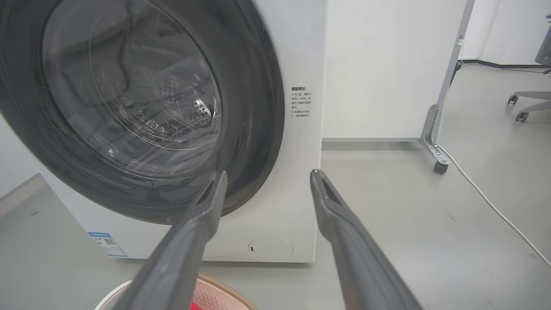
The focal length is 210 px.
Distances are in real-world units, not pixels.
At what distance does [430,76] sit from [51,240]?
1575 mm

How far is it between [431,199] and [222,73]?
0.844m

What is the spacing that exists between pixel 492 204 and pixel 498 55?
9.609 feet

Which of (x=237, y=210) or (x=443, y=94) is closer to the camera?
(x=237, y=210)

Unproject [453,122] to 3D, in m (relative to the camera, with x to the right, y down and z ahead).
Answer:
(1.128, -0.313, 1.298)

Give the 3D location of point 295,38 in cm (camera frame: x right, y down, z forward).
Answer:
(2.6, -18.0, 28.3)

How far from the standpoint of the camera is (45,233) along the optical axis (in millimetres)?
756

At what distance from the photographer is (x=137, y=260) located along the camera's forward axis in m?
0.633

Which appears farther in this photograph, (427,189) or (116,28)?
(427,189)

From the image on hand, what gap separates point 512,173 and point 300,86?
1.102 m

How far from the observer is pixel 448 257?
57.8 centimetres

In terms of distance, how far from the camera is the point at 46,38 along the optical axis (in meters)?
0.292

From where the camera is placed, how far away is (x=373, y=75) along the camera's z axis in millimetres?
853

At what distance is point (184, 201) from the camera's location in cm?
41.2

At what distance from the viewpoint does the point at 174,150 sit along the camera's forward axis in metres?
0.429

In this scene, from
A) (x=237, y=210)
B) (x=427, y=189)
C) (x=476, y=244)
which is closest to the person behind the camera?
(x=237, y=210)

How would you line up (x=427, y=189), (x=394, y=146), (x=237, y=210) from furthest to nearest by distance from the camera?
(x=394, y=146) → (x=427, y=189) → (x=237, y=210)

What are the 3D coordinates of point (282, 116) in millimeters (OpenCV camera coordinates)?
(10, -79, 303)

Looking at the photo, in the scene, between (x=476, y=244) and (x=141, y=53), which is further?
(x=476, y=244)

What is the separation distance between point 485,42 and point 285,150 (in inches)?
141.45

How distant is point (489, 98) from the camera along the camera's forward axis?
161.4cm

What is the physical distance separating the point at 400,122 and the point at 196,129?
0.915 meters

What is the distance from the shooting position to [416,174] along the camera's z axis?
0.902 metres
